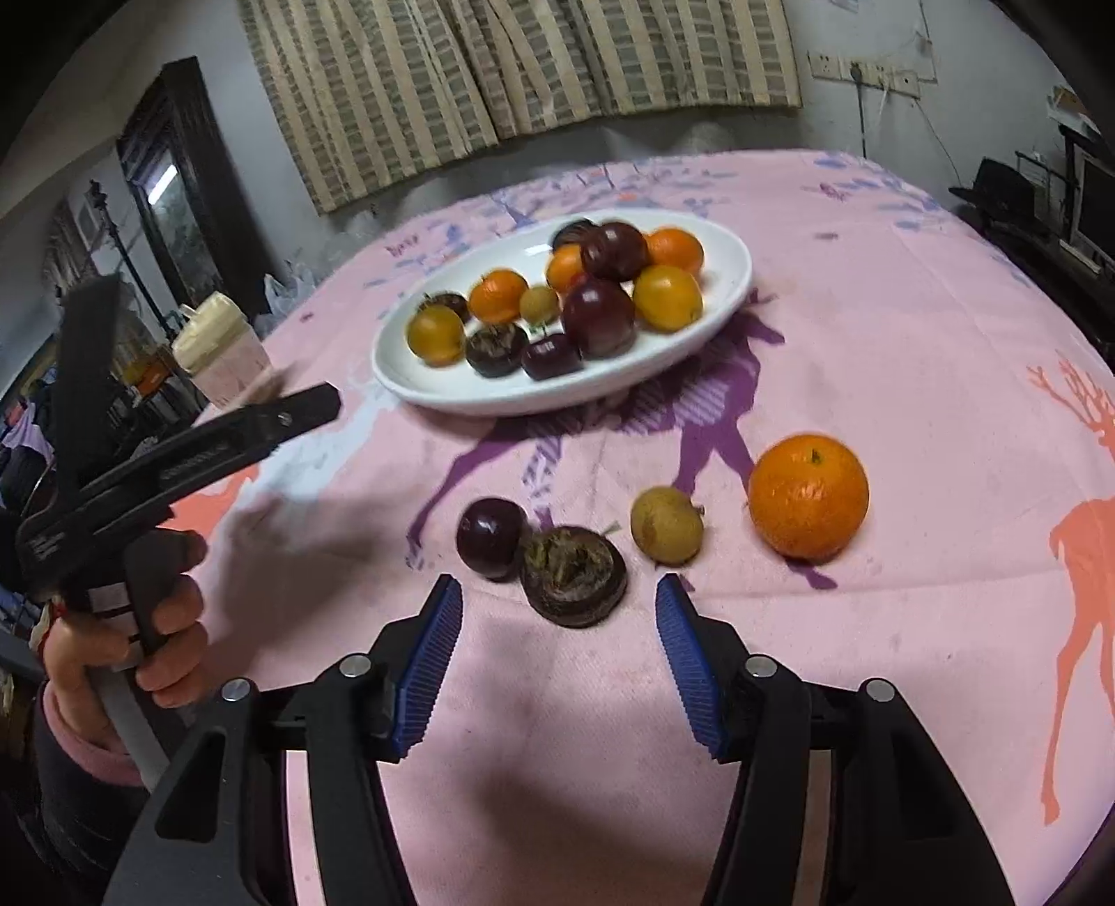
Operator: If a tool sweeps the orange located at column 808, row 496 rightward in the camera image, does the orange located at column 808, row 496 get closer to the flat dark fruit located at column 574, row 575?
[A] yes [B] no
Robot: B
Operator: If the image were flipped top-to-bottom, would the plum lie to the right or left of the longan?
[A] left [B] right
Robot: A
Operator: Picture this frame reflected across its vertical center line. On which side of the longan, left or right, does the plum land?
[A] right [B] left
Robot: A
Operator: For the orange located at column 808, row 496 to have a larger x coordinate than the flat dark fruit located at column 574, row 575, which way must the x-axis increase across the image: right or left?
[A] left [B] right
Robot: B
